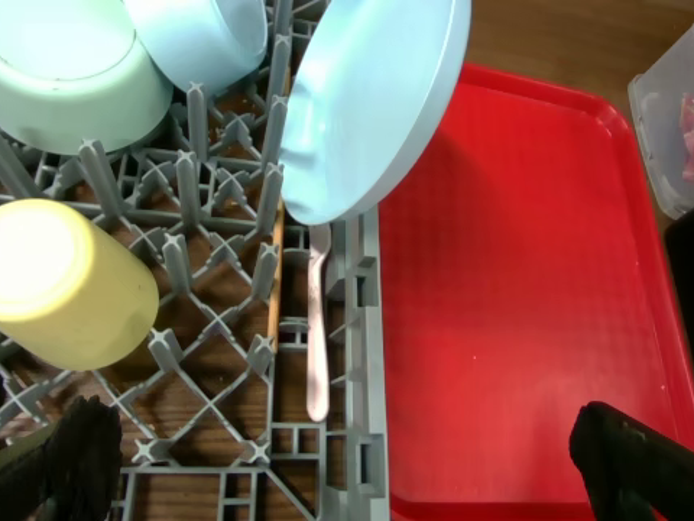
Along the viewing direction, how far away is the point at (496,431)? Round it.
I'd say 35 centimetres.
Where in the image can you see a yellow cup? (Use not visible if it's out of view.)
(51,282)
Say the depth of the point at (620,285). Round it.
It's 43 centimetres away.
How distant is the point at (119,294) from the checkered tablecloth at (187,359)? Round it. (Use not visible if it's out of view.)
not visible
